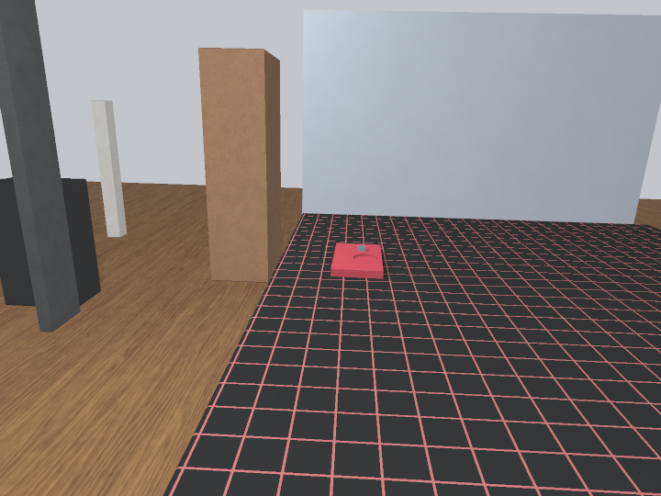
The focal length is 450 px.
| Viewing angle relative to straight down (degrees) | 73° |
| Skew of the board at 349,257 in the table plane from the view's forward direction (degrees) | 4° |
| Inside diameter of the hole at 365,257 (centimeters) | 5 cm |
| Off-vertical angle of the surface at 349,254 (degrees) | 89° |
